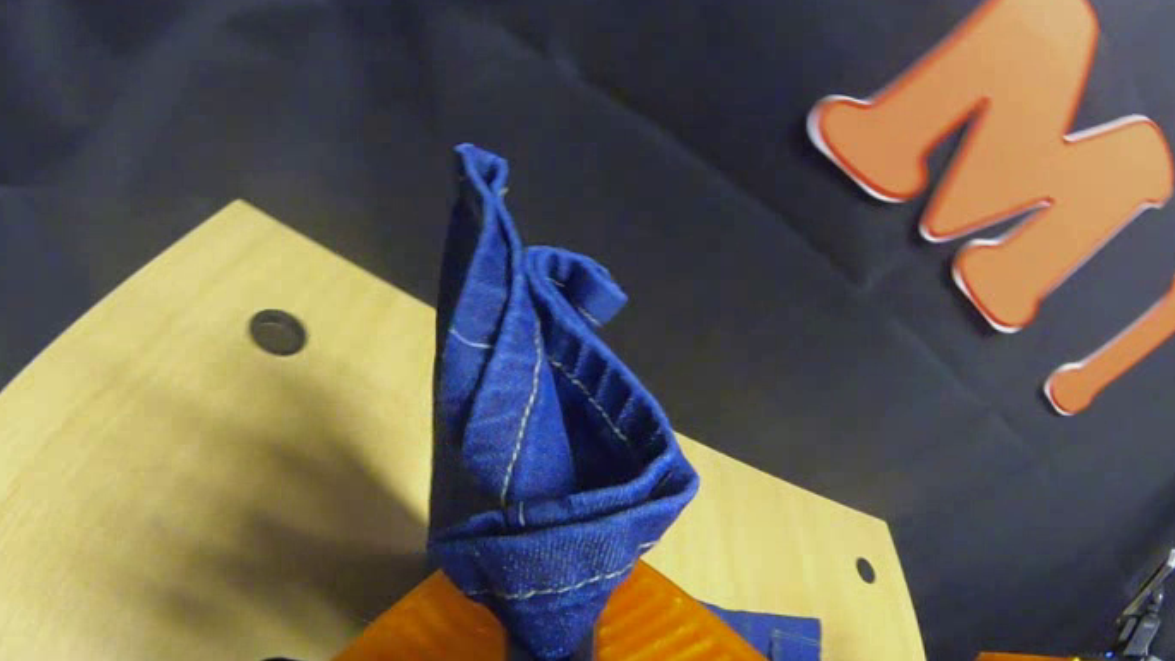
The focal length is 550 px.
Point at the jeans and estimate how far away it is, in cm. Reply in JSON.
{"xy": [539, 431], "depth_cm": 9.8}
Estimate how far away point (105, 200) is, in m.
0.45
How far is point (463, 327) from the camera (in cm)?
9.8
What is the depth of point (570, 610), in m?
0.09
